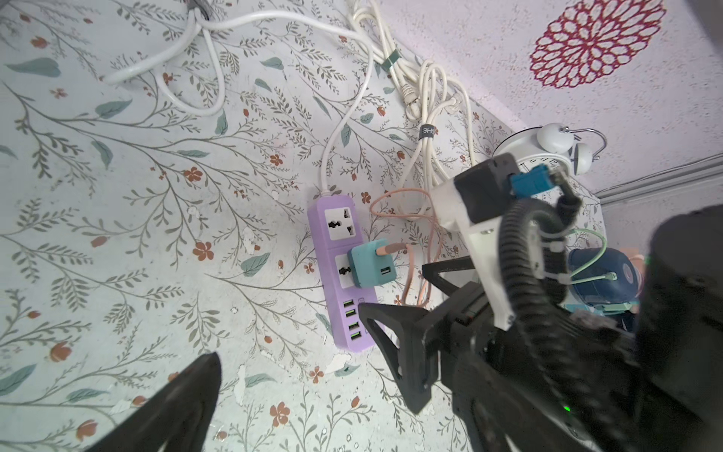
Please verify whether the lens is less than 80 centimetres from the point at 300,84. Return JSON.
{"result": true}
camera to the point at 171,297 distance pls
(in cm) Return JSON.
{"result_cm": 22}
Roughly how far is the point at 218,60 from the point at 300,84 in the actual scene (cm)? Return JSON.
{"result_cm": 10}
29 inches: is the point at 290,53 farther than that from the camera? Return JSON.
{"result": false}
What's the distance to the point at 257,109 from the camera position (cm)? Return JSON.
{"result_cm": 30}
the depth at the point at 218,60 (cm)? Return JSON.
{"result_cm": 29}
